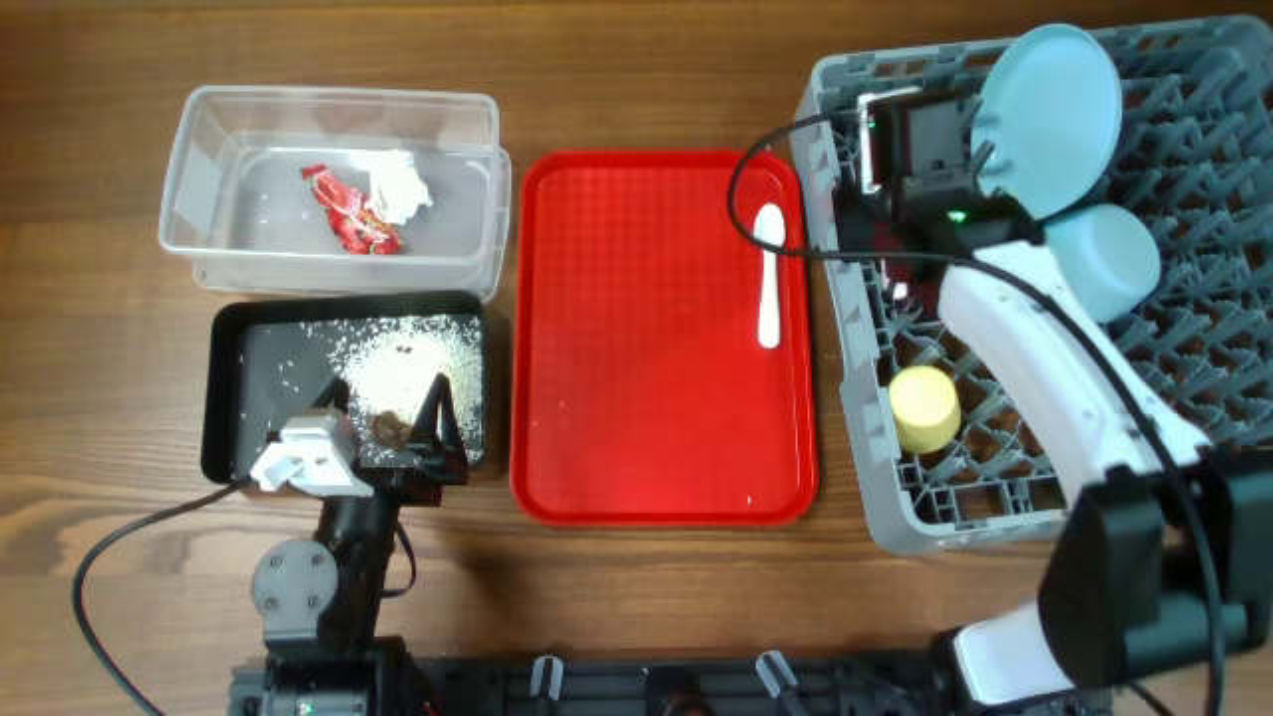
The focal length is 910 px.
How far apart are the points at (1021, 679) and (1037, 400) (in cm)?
20.9
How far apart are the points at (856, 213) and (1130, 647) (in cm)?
41.0
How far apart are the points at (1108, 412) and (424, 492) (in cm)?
47.4
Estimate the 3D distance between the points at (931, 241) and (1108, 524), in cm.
21.8
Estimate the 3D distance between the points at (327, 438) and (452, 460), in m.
0.13
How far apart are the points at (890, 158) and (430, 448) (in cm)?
39.3
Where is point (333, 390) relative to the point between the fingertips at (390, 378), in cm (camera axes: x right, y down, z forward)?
-4.9, 1.0, 0.4
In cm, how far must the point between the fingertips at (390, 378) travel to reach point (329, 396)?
5.3
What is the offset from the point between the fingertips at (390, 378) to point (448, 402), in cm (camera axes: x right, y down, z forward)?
5.1, 1.9, -1.8
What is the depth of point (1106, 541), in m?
0.42
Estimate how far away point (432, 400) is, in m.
0.71
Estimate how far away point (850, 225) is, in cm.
75.9
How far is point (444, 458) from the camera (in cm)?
69.1
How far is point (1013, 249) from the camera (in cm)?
55.7
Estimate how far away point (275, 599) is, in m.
0.58
